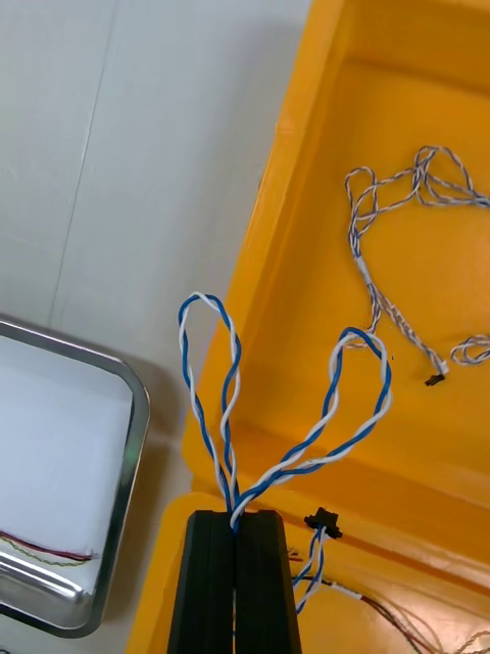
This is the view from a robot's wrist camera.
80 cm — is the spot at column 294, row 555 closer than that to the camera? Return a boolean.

True

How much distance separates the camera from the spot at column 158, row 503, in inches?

Roughly 13.4 in from the viewpoint.

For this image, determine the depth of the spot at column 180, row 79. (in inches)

Close to 11.1 in.

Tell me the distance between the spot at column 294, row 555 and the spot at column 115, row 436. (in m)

About 0.173 m apart.

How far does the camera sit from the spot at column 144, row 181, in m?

The camera is 0.298 m from the spot at column 144, row 181.

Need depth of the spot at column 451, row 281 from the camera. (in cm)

It's about 27.2 cm away.

